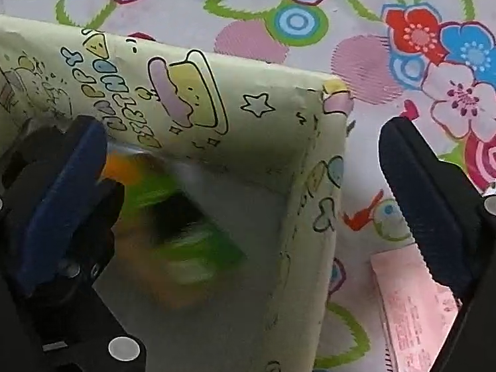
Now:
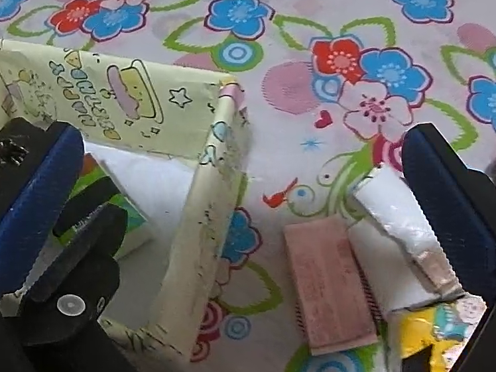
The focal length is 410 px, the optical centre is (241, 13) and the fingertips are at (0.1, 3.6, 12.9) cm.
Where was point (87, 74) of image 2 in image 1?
[117, 67]
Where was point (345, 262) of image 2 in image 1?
[443, 299]
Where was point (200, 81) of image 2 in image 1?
[290, 85]
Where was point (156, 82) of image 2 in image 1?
[224, 84]
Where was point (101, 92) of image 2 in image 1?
[138, 91]
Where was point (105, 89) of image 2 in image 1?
[144, 87]
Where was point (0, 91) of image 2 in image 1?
out of view
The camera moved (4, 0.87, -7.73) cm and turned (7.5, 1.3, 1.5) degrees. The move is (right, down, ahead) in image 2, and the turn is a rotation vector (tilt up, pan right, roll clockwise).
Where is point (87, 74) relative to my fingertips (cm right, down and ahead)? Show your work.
In image 1: (117, 67)
Lens distortion: small
Without the rotation = (117, 67) rotated by (-7.5, -1.3, -1.5) degrees = (105, 127)
Parallax in y = 127 - 74 = 53 px
Pixels from centre = 127 - 13 = 114 px
Depth = (focal length · move down - pixels from centre · move ahead) / parallax = (410 · 0.87 - 114 · (-7.73)) / 53 = (356.7 - (-881.22)) / 53 = 1237.92 / 53 = 23.4 cm
Right of the camera ≈ -9.3 cm
Down from the camera ≈ 3.7 cm
Offset = (right, down, depth) - fingertips = (-9.3, 3.7, 23.4) - (0.1, 3.6, 12.9) = (-9.4, 0.1, 10.5) cm
If I closed now, would that point be between the fingertips? no
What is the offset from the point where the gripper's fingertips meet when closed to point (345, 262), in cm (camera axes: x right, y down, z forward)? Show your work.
In image 1: (443, 299)
Lens distortion: too large to triangulate
Estimated depth ≈ 21.0 cm
Right of the camera ≈ 6.3 cm
Down from the camera ≈ 15.2 cm
Offset = (right, down, depth) - fingertips = (6.3, 15.2, 21.0) - (0.1, 3.6, 12.9) = (6.2, 11.6, 8.1) cm
If I closed now, would that point be between the fingertips? no
